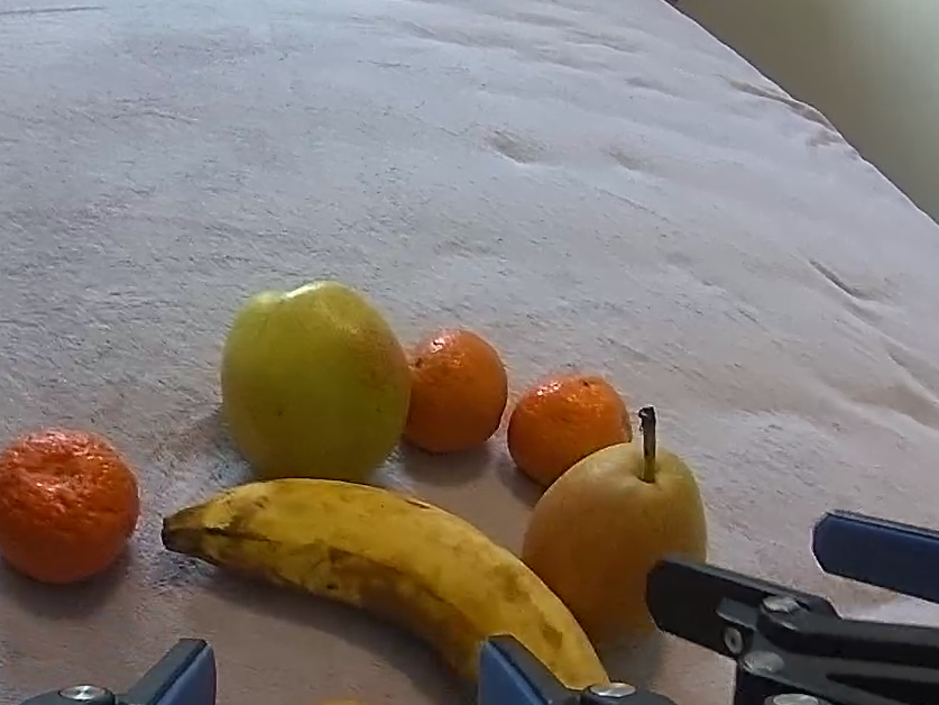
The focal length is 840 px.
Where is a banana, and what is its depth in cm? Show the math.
Location: (394, 556)
Endpoints: (222, 493), (596, 655)
Size in pixels = √((596 - 222)² + (655 - 493)²) = 408 px
Actual size ≈ 11.8 cm
Distance from the camera = focal length · actual size / size in pixels = 840 · 11.8 / 408 = 24.3 cm
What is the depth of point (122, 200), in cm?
37.0
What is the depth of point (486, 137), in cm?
51.2
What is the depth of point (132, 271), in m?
0.336
